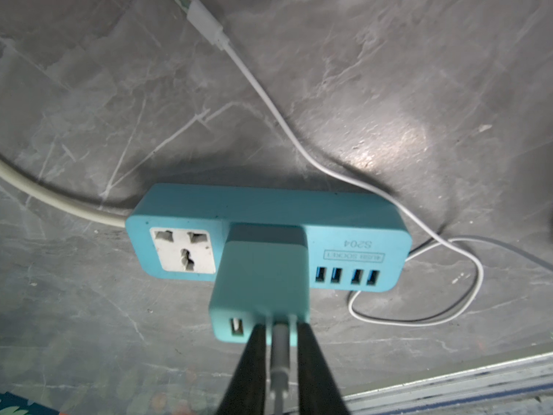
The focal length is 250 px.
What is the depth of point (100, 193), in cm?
16.4
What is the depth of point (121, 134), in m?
0.141
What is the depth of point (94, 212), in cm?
16.8
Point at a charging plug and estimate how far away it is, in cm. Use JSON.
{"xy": [260, 291], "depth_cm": 9.8}
